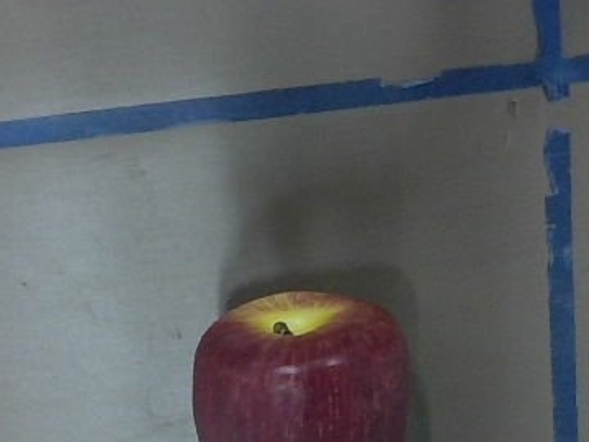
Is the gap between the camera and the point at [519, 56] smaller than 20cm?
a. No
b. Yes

a

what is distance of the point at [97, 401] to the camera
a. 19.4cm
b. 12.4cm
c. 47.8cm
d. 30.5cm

d

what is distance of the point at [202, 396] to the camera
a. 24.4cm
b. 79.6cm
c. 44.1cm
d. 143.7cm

a

